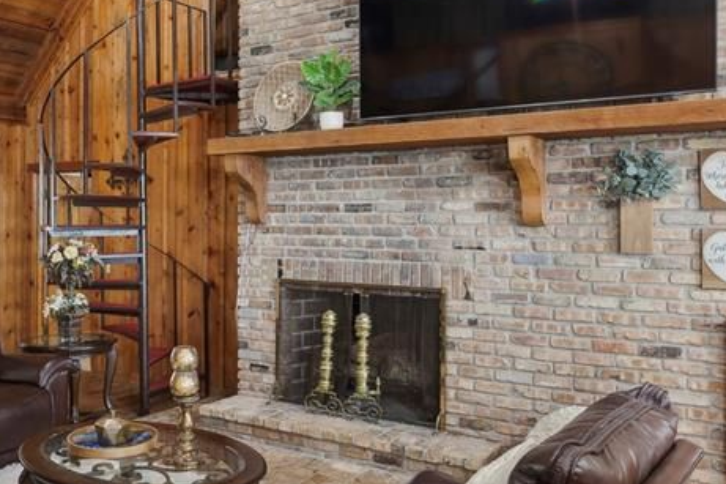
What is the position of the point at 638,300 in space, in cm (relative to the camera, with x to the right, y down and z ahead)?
(129, 27, 380)

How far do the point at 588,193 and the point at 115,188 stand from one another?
158 inches

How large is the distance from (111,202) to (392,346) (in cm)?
219

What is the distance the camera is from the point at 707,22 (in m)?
3.51

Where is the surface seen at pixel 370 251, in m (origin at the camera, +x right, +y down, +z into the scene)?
(0.02, 0.05, 4.54)

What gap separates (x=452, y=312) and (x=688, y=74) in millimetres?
1658

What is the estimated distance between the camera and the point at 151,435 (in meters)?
3.08

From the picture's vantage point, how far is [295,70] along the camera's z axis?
4.66m

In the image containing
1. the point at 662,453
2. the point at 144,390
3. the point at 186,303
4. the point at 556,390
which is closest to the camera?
the point at 662,453

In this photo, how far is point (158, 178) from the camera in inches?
257

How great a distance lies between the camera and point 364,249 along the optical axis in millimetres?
4567

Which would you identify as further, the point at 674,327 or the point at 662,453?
the point at 674,327

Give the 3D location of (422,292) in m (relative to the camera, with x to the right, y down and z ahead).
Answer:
(0.32, 0.28, 4.39)

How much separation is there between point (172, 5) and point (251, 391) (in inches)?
134

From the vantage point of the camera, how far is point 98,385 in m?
6.18

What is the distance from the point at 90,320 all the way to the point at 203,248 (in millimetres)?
1356

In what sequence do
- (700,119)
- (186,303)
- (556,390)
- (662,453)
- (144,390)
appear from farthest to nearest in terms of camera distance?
(186,303) → (144,390) → (556,390) → (700,119) → (662,453)

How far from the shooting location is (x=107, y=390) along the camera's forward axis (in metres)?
4.18

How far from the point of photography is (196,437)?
124 inches

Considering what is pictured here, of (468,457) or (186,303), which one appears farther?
(186,303)

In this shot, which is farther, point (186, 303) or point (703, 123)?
point (186, 303)

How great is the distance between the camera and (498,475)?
173 centimetres

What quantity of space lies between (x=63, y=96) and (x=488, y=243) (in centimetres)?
503
